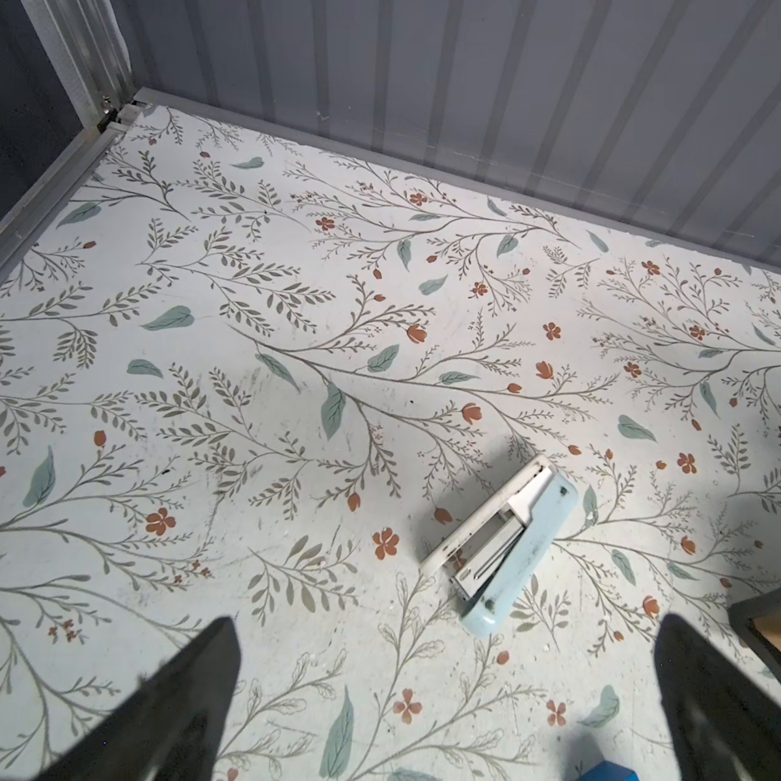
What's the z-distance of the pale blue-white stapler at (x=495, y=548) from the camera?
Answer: 253mm
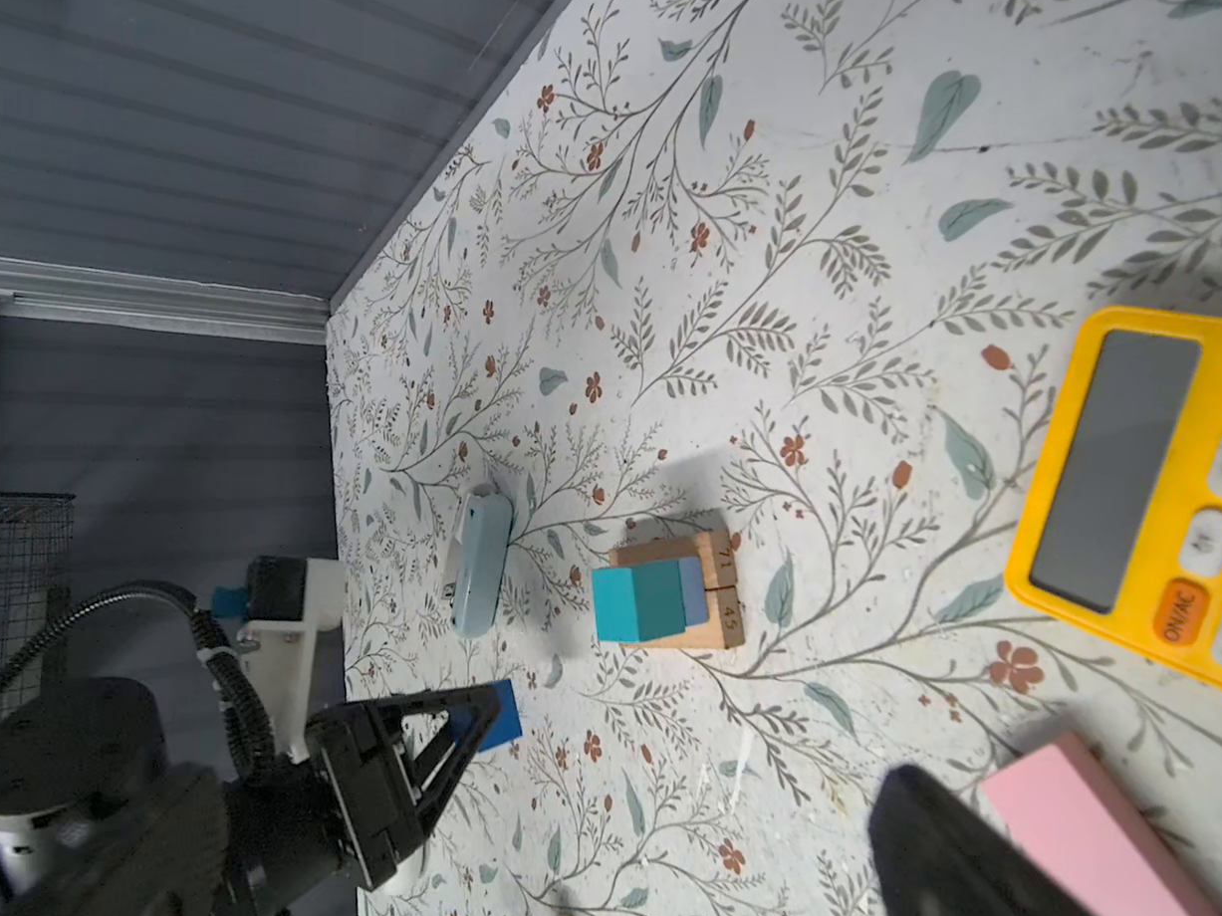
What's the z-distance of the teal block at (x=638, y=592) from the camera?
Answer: 288mm
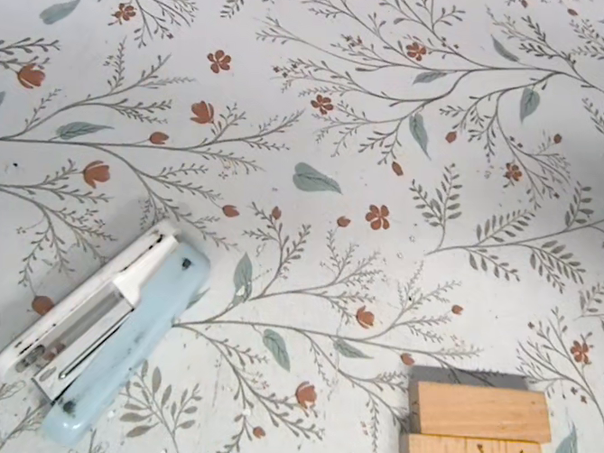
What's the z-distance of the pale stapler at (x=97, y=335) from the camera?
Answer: 290mm
